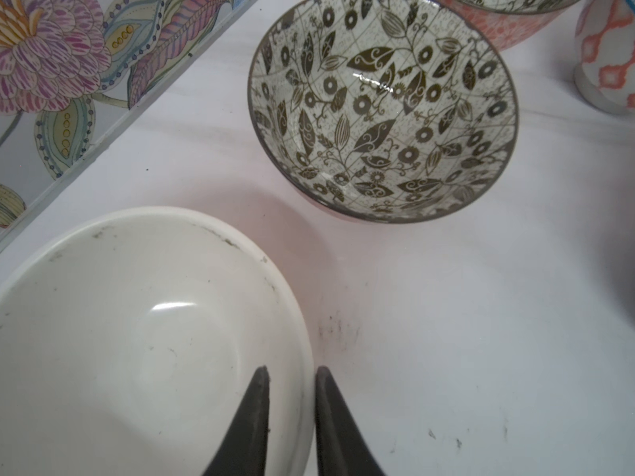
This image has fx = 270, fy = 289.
What's the z-distance of the spot at pixel (457, 306) from the camera? No need to be exact.
Answer:
Its depth is about 6 inches.
Compare the depth of the spot at pixel (530, 196) and the spot at pixel (25, 267); which is closer to the camera?
Answer:
The spot at pixel (25, 267) is in front.
how far away is the spot at pixel (102, 431) from the spot at pixel (574, 336)
No need to be exact.
Answer:
Close to 9 inches.
Estimate the distance from the camera to the spot at pixel (12, 135). No need to be exact.
Answer:
6 inches or so.
Is the camera closer to the spot at pixel (372, 163) than to the spot at pixel (102, 431)?
Answer:
nope
Say the depth of the spot at pixel (574, 336). No need to be exact.
Answer:
Roughly 6 inches from the viewpoint.
